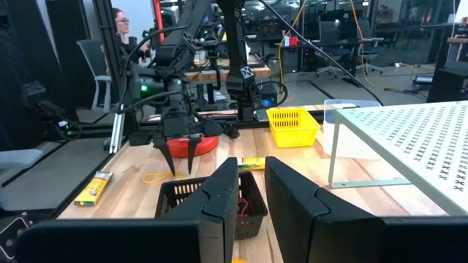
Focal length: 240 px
**how far the black basket located at <178, 189> from gripper fingers**
About 12.8 inches.

